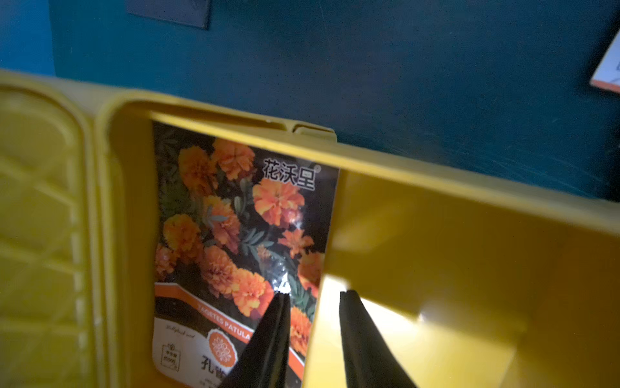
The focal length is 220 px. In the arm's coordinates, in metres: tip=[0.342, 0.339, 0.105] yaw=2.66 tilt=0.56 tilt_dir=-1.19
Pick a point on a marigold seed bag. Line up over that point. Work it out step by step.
Marigold seed bag: pixel (218, 218)
Spot straight below the gripper: (336, 286)
Error right in the picture ≈ -0.060 m
Error up in the picture ≈ 0.032 m
Picture right, in the arm's axes = (cos(yaw), sin(yaw)) = (cos(2.66), sin(2.66)) = (-0.886, 0.463)
Picture up, in the arm's axes = (-sin(yaw), cos(yaw)) = (-0.463, -0.886)
Move = error right × picture right + error up × picture up = -0.060 × (-0.886, 0.463) + 0.032 × (-0.463, -0.886) = (0.038, -0.056) m
Goal = tip + move = (0.342, 0.339) + (0.038, -0.056) = (0.380, 0.283) m
Distance to move = √(0.038² + (-0.056)²) = 0.068 m
Lined up already (within 0.02 m)? 0.068 ≥ 0.02, so no
